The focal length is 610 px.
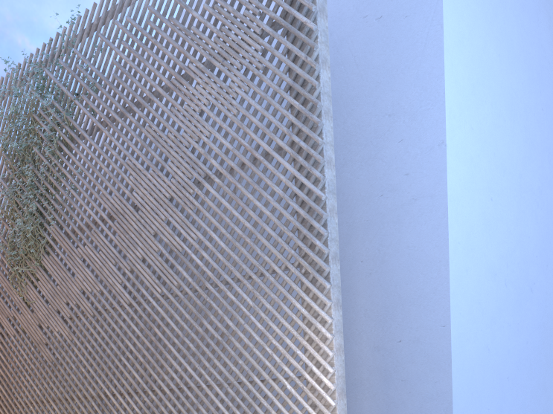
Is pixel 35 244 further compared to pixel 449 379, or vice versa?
pixel 35 244

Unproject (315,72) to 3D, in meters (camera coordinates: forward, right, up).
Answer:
(4.69, 0.24, 0.78)

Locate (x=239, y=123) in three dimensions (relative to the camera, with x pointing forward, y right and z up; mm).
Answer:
(4953, -268, 530)

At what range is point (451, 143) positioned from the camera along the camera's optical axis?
200 inches

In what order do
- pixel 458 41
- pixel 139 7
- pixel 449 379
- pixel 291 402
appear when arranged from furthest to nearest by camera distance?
pixel 139 7 > pixel 458 41 > pixel 449 379 > pixel 291 402

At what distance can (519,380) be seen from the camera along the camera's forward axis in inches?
213

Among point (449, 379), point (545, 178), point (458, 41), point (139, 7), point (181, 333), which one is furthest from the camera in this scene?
point (545, 178)

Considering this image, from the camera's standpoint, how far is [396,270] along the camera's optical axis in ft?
16.7

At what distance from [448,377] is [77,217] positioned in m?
3.63

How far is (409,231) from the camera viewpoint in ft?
16.7

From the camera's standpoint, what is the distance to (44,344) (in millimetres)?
6202

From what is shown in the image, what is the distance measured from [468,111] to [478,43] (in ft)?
1.81

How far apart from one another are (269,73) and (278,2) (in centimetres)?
152

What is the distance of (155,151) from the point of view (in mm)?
5574

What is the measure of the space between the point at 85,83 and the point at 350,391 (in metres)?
3.52

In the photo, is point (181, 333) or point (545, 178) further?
point (545, 178)

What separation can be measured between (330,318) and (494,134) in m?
2.28

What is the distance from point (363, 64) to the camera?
568 centimetres

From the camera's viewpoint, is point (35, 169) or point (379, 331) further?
point (35, 169)

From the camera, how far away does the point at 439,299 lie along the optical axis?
4.79m

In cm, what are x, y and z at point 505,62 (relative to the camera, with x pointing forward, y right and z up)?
(595, 181, 102)

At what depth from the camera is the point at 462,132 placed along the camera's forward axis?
5233 millimetres

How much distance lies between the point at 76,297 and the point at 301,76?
2818mm
